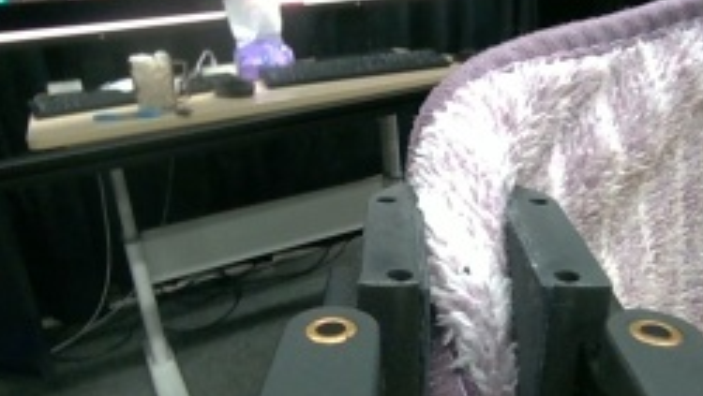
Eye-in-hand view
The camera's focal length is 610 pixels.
**At which pixel can you see a keyboard, and how far away, in meters?**
<350, 68>, 1.4 meters

**dist the spot at pixel <701, 66> to the spot at pixel <186, 46> (meters)? A rough figure will do.**
roughly 1.5 meters

